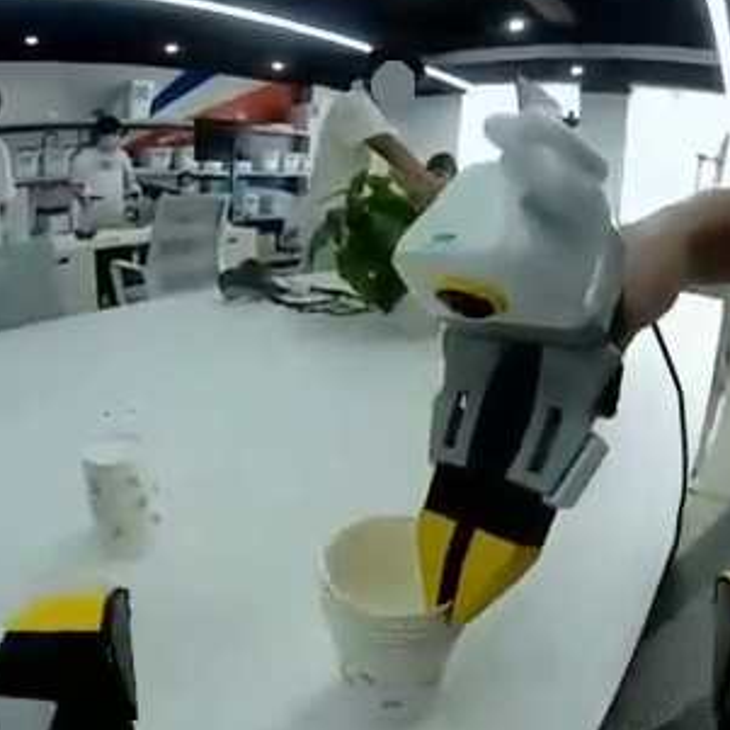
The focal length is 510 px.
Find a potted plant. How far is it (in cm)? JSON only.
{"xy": [372, 217], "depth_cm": 88.3}
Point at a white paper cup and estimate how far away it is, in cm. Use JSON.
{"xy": [124, 498], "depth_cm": 32.7}
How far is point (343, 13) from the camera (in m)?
4.339
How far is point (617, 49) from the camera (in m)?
4.561
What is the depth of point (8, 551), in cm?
30.2
